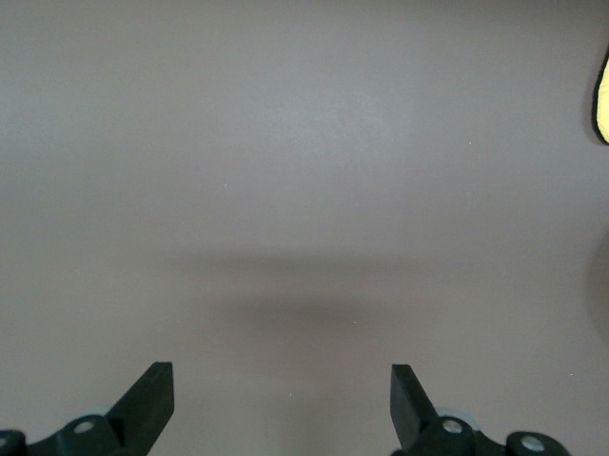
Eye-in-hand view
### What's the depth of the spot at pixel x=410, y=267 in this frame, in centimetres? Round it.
58 centimetres

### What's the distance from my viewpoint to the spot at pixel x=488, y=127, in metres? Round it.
0.54 metres

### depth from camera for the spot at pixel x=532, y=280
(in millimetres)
574 millimetres

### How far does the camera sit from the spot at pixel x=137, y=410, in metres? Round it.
0.12 metres

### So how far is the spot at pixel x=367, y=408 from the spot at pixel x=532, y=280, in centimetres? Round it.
34 centimetres

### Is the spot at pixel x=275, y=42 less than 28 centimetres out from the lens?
no

